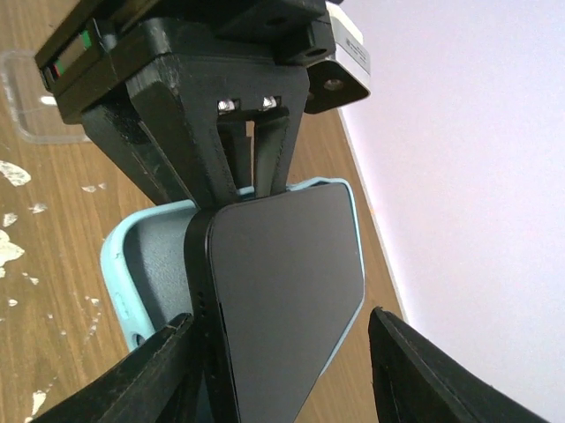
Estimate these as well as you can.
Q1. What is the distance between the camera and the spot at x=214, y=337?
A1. The camera is 8.8 cm from the spot at x=214, y=337.

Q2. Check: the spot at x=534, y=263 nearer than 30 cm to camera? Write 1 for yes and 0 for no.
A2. 0

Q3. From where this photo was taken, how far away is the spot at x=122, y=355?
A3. About 26.7 cm from the camera.

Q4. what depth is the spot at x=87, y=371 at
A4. Looks like 25.0 cm.

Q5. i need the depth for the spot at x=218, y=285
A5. About 8.7 cm from the camera.

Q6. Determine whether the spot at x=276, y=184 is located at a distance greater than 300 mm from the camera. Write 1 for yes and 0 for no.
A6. 0

